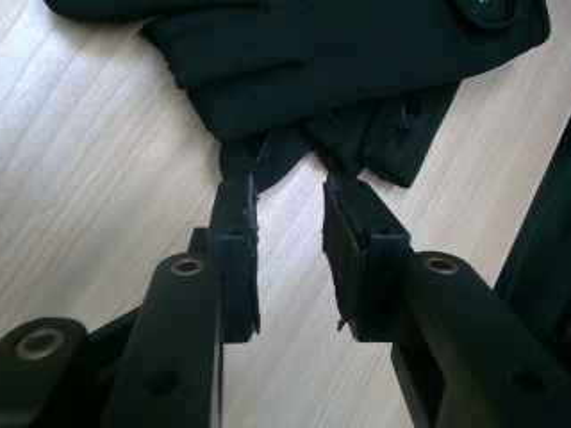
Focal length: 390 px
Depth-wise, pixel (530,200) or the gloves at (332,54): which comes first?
gloves at (332,54)
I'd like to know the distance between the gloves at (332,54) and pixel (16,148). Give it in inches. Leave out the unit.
5.0
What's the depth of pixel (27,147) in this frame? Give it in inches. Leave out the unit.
5.2
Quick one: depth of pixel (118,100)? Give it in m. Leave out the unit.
0.145
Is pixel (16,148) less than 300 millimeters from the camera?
Yes
